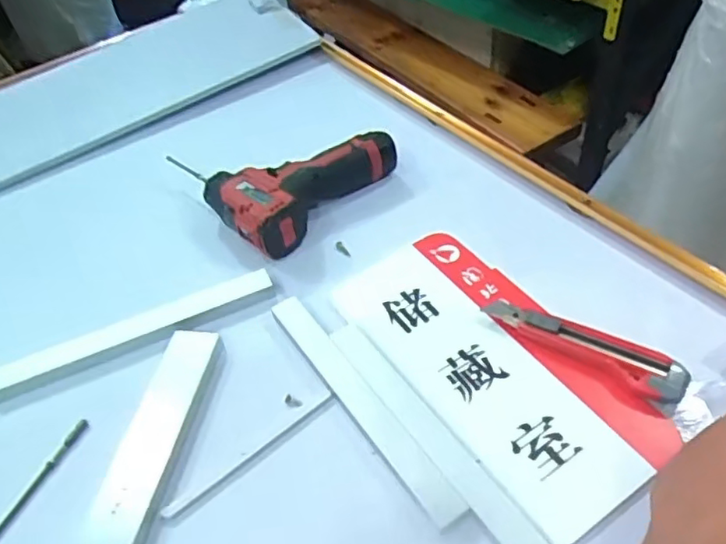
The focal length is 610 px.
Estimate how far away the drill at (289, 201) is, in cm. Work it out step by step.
Edge pixels: (166, 160), (386, 132)
True size ≈ 22.9 cm
Size in pixels = √((386 − 166)² + (160 − 132)²) = 222 px
Depth = focal length × true size / size in pixels = 610 × 22.9 / 222 = 62.9 cm
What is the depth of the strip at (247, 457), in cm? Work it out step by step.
Edge pixels: (163, 519), (327, 392)
True size ≈ 15.5 cm
Size in pixels = √((327 − 163)² + (519 − 392)²) = 207 px
Depth = focal length × true size / size in pixels = 610 × 15.5 / 207 = 45.7 cm
